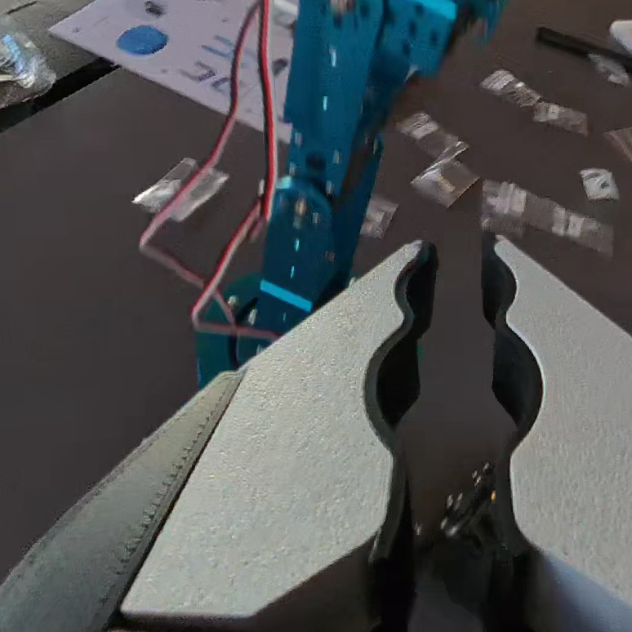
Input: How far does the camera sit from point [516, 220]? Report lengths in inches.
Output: 22.1 in
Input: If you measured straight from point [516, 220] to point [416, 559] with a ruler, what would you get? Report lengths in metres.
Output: 0.319 m
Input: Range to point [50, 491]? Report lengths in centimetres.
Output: 39.2 cm
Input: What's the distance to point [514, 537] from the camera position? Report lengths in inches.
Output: 2.7 in
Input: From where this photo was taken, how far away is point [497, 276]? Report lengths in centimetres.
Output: 12.0 cm
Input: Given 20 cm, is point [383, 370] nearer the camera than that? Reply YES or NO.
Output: YES
